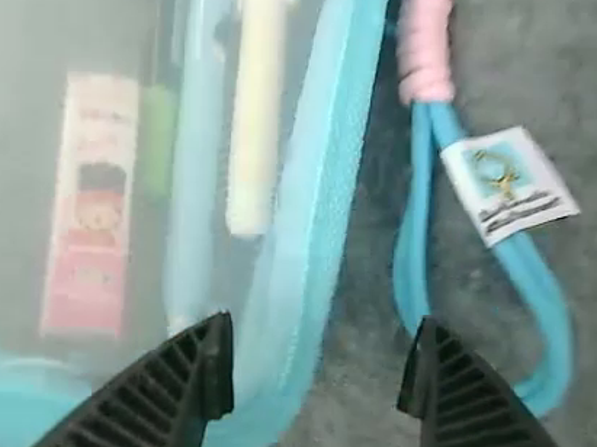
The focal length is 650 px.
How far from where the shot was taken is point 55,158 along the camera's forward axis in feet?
0.589

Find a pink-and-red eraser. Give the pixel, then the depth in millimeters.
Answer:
(90, 198), 177 millimeters

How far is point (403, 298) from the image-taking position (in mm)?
189

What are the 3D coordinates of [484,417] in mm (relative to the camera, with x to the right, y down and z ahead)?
(28, 29, 99)

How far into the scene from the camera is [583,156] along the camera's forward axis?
0.657 ft

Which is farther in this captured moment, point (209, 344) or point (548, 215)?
point (548, 215)

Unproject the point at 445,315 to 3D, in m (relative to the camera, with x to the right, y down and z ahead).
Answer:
(0.043, 0.027, 0.192)

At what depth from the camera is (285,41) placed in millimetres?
178

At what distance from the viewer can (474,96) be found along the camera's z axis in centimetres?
19.9

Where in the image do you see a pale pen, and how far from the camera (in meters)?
(257, 60), 0.178 meters

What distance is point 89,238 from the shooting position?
0.573ft

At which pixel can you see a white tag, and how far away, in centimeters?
[507,186], 18.7 centimeters

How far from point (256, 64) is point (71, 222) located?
0.215ft

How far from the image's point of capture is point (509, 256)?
182 millimetres

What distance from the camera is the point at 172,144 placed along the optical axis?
179 millimetres

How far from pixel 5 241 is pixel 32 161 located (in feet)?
0.075

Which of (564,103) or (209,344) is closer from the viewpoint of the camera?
(209,344)

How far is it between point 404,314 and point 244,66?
0.083 m

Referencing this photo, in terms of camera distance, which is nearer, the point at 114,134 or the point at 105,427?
the point at 105,427

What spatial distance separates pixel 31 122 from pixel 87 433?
116 mm
